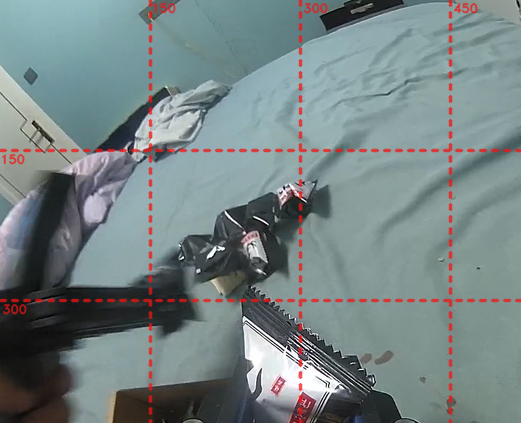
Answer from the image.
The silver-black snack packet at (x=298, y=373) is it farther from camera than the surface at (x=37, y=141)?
No

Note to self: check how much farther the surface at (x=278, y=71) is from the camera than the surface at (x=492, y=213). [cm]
With the surface at (x=492, y=213) set to zero depth, the surface at (x=278, y=71) sits at 58.1 cm.

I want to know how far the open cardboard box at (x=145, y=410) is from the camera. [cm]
The open cardboard box at (x=145, y=410) sits 25.9 cm from the camera.

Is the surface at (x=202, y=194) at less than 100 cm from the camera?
Yes

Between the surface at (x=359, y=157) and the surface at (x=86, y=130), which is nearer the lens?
Depth-wise, of the surface at (x=86, y=130) and the surface at (x=359, y=157), the nearer is the surface at (x=359, y=157).

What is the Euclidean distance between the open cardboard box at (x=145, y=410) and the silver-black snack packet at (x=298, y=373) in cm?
The real-world distance between the open cardboard box at (x=145, y=410) and the silver-black snack packet at (x=298, y=373) is approximately 25.0 cm.

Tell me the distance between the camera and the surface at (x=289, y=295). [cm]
The image puts the surface at (x=289, y=295) at a depth of 31.2 cm.

